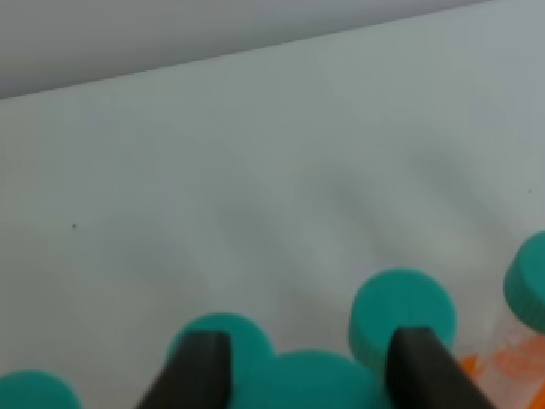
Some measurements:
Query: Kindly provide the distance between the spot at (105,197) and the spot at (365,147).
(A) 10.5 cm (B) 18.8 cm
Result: A
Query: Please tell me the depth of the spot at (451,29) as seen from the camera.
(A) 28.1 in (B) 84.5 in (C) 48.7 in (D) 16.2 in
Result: D
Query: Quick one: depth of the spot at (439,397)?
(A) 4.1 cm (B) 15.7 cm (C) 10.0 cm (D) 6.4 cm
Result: C
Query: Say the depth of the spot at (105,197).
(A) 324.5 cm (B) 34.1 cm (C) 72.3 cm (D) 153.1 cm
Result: B
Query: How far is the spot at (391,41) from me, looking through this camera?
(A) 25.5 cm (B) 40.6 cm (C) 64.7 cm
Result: B
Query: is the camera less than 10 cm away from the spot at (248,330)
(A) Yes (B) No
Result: B
